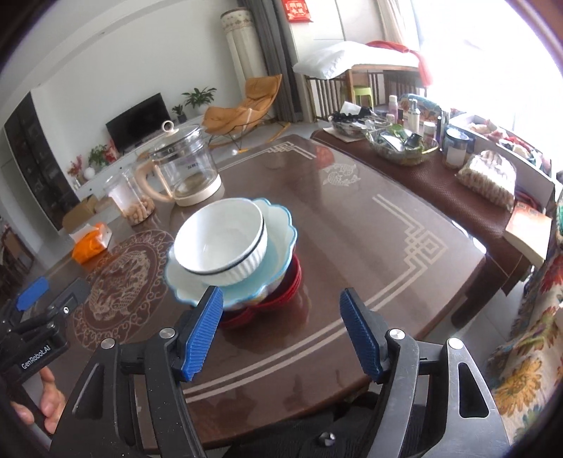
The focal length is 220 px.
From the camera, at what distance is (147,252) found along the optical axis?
43.7cm

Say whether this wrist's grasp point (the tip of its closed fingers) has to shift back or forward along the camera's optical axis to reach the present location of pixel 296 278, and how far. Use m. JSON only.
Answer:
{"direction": "forward", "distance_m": 0.126}

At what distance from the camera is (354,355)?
0.215m

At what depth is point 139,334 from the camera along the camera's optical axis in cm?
28.6

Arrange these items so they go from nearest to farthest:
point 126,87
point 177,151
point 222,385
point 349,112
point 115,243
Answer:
1. point 222,385
2. point 177,151
3. point 115,243
4. point 349,112
5. point 126,87

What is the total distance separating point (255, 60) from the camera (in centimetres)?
203.7

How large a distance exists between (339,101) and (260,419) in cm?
245.8

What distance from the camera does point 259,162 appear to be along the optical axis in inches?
24.62

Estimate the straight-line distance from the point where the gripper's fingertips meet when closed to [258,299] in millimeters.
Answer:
104

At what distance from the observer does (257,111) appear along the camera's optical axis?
1.761 meters

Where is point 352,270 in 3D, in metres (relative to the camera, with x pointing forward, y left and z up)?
(0.301, -0.108, -0.054)

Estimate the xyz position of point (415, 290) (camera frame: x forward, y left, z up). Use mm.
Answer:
(250, -189, -78)

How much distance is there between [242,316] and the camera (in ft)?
0.769

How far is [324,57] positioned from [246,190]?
160.6 cm

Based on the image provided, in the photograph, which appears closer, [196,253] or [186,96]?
[196,253]

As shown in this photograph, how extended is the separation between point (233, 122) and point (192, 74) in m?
1.355

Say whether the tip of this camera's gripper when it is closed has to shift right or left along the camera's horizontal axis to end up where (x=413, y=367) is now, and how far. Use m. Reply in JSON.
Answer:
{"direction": "right", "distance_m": 0.046}

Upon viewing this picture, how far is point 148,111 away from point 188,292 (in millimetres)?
2975

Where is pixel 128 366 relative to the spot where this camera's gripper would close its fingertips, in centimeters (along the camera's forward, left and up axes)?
(-6.9, 6.2, -1.8)

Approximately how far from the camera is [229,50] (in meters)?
2.088

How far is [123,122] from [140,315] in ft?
9.683

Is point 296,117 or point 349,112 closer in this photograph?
point 349,112

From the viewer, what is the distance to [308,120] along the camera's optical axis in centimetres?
232.1

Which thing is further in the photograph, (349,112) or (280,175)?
(349,112)

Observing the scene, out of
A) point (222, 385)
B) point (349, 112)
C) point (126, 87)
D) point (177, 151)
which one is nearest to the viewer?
point (222, 385)

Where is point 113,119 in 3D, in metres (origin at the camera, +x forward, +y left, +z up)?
(1.937, 2.176, 1.488)

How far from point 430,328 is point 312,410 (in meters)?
0.178
